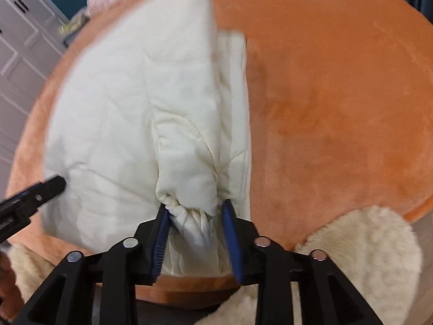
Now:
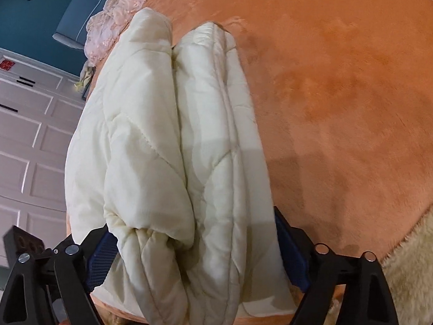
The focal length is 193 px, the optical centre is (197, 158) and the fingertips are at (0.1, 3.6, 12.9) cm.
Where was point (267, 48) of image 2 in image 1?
[269, 76]
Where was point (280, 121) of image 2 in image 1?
[262, 128]
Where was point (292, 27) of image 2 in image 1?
[291, 70]
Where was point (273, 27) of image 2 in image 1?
[278, 63]
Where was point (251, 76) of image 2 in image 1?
[250, 91]
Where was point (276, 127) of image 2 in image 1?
[257, 131]
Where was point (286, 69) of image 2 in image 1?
[277, 97]
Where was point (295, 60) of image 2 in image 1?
[284, 94]
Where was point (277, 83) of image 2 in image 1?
[267, 103]
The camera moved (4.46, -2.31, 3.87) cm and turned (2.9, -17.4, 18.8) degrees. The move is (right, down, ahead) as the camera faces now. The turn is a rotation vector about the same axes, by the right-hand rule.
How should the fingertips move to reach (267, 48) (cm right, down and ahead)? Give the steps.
Match in image 1: (269, 76)
Lens distortion: too large to triangulate
Estimated depth ≈ 13.0 cm
Right of the camera ≈ 5.7 cm
Down from the camera ≈ -9.0 cm
From the fingertips = (right, down, depth) - fingertips = (5.7, -9.0, 13.0) - (0.1, 3.6, 12.9) = (5.6, -12.6, 0.1) cm
Is that point where the fingertips would close? no
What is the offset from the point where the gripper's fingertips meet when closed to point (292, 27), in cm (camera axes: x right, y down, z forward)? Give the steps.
Match in image 1: (291, 70)
Lens distortion: too large to triangulate
Estimated depth ≈ 11.5 cm
Right of the camera ≈ 7.7 cm
Down from the camera ≈ -10.7 cm
From the fingertips = (right, down, depth) - fingertips = (7.7, -10.7, 11.5) - (0.1, 3.6, 12.9) = (7.6, -14.3, -1.4) cm
Is that point where the fingertips would close? no
